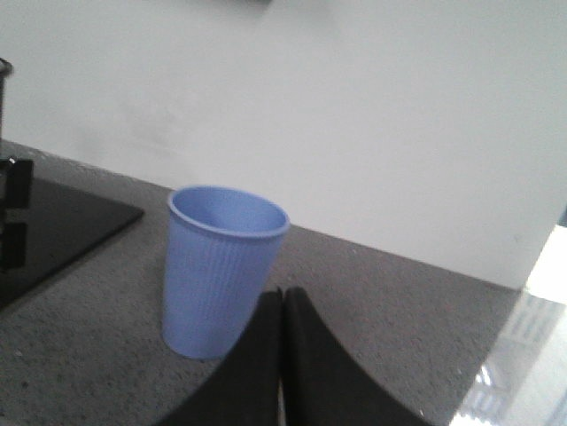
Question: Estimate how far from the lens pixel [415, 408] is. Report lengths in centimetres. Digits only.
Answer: 32.7

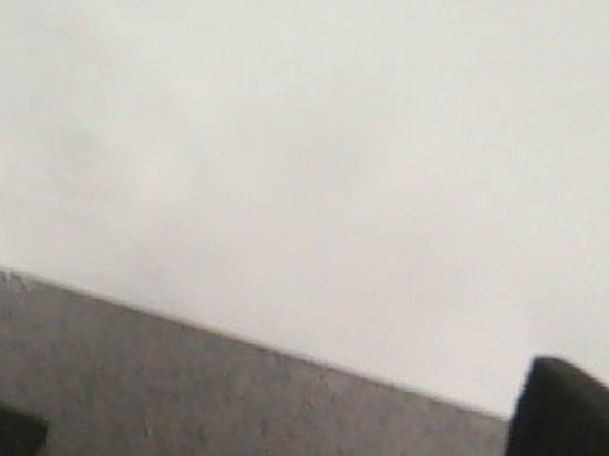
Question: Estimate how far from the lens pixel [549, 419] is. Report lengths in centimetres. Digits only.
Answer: 10.4

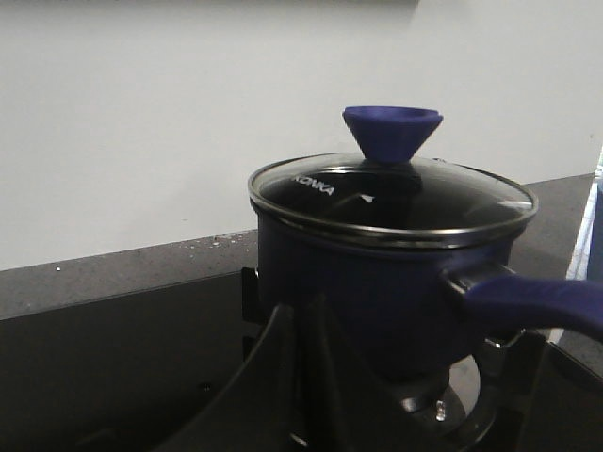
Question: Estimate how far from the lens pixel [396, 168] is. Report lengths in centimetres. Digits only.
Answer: 28.6

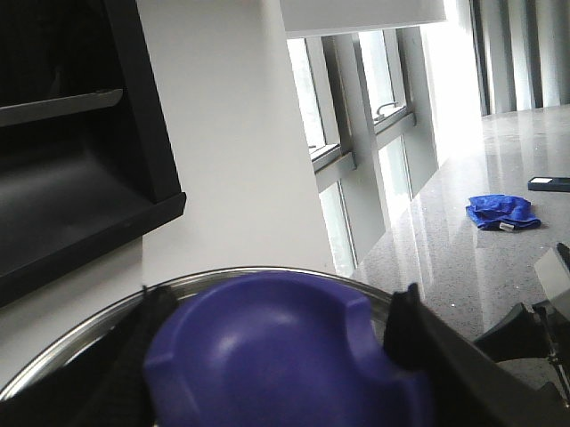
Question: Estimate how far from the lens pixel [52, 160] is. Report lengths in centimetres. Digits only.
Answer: 35.8

